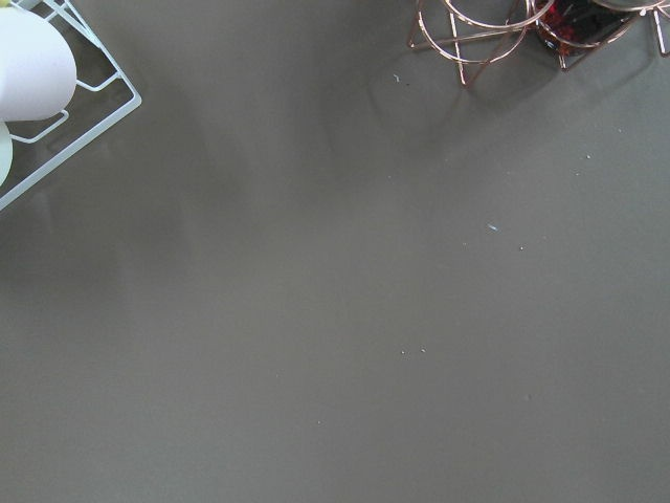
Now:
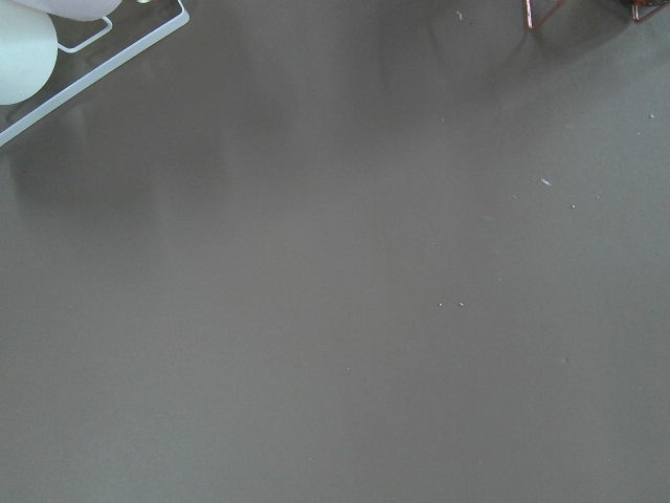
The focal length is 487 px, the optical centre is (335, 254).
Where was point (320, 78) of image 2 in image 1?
[270, 146]
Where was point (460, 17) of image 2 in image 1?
[397, 79]
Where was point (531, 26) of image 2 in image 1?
[464, 83]
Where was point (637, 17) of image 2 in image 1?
[564, 66]
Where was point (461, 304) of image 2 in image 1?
[423, 351]
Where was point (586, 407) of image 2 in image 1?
[553, 441]
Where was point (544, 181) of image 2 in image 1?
[492, 227]
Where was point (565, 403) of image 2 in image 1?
[533, 440]
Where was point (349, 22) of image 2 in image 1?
[293, 92]
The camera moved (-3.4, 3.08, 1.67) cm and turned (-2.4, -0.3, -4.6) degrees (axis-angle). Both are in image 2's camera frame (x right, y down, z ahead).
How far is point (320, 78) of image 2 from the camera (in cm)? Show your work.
Match in image 1: (270, 146)
Lens distortion: small
Without the rotation = (270, 146) rotated by (2.4, 0.3, 4.6) degrees = (282, 120)
Disparity in y = 120 - 78 = 42 px
Pixels from centre = 120 - 254 = -134 px
Depth = (focal length · move down - pixels from centre · move ahead) / disparity = (487 · 3.08 - (-134) · 1.67) / 42 = (1499.96 - (-223.78)) / 42 = 1723.74 / 42 = 41.0 cm
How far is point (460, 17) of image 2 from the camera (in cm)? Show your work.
Match in image 1: (397, 79)
Lens distortion: small
Without the rotation = (397, 79) rotated by (2.4, 0.3, 4.6) degrees = (415, 61)
Disparity in x = 415 - 460 = -45 px
Pixels from centre = 415 - 335 = 80 px
Depth = (focal length · move right - pixels from centre · move ahead) / disparity = (487 · (-3.4) - 80 · 1.67) / (-45) = (-1655.8 - 133.6) / (-45) = -1789.4 / (-45) = 39.8 cm
